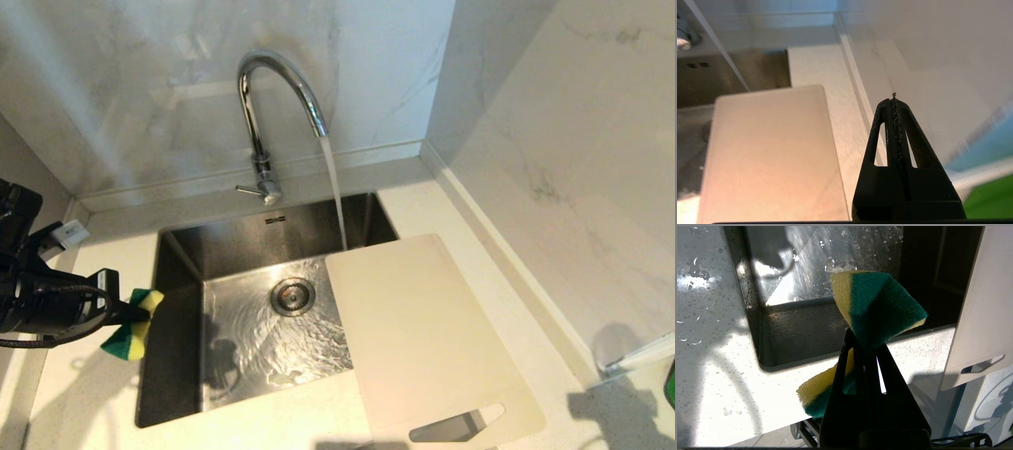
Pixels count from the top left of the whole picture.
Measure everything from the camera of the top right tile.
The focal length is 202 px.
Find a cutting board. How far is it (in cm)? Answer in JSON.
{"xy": [770, 149], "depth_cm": 40.7}
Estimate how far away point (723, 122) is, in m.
0.430
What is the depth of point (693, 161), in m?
0.582
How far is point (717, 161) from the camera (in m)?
0.382
